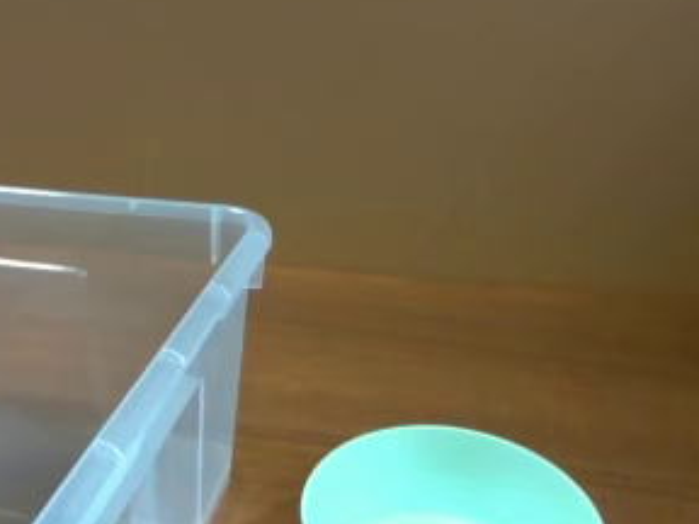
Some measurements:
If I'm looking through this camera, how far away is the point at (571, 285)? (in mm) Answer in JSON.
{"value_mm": 637}
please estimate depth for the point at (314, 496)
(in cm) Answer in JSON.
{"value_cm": 32.3}
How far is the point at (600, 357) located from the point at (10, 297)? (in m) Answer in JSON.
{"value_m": 0.372}
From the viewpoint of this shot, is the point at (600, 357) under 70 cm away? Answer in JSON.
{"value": true}
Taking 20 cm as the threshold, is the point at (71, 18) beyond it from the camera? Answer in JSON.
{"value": true}
